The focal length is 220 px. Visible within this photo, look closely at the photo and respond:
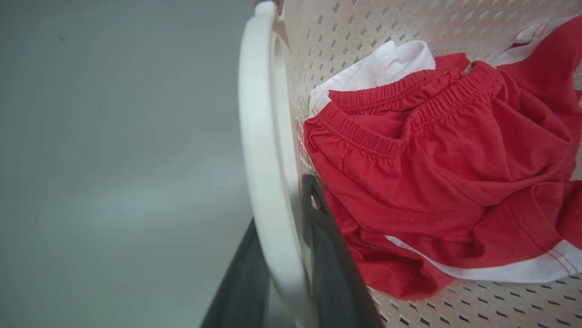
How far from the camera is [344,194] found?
163 millimetres

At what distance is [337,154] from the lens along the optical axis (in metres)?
0.159

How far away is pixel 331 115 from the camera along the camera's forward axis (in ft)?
0.510

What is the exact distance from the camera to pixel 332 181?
0.535ft

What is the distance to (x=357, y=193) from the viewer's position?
0.163 m
